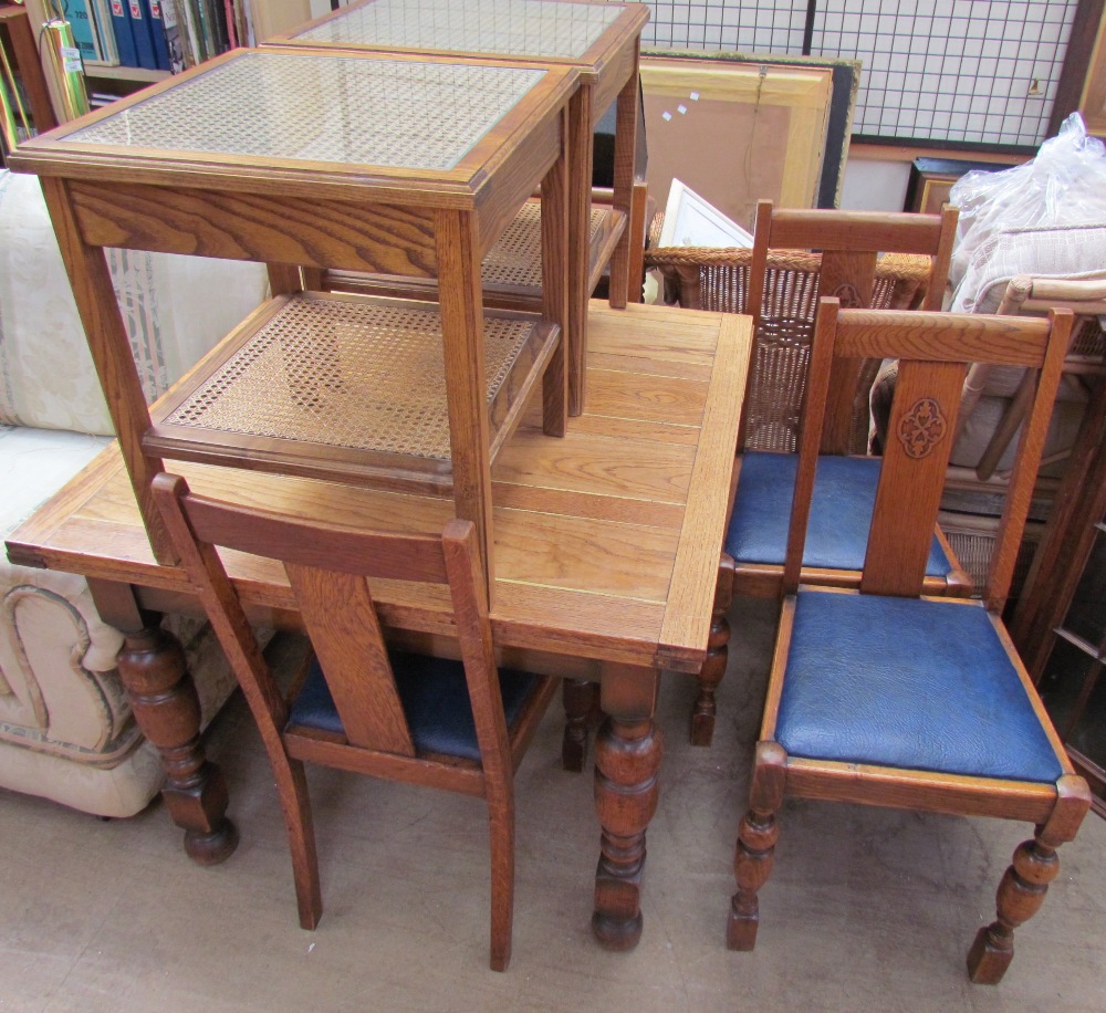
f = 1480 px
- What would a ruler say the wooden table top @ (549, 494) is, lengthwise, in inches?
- Roughly 36.8 inches.
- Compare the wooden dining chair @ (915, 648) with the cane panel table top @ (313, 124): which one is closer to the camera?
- The cane panel table top.
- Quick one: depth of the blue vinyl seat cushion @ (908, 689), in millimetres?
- Roughly 1981 millimetres.
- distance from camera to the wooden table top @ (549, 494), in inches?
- Roughly 77.2 inches.
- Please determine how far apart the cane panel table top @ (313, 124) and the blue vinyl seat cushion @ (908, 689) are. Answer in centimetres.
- Roughly 105.4 centimetres.
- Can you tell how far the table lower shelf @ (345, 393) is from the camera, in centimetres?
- Roughly 190.8 centimetres.
